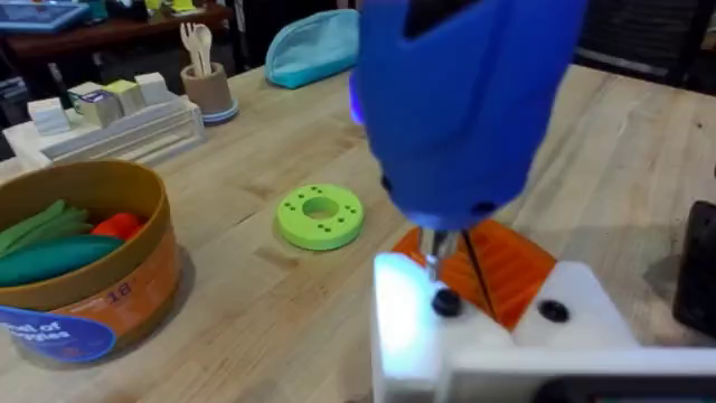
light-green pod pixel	(x=34, y=225)
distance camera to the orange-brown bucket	25.6 cm.
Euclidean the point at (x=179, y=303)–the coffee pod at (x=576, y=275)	Can't see any coffee pod.
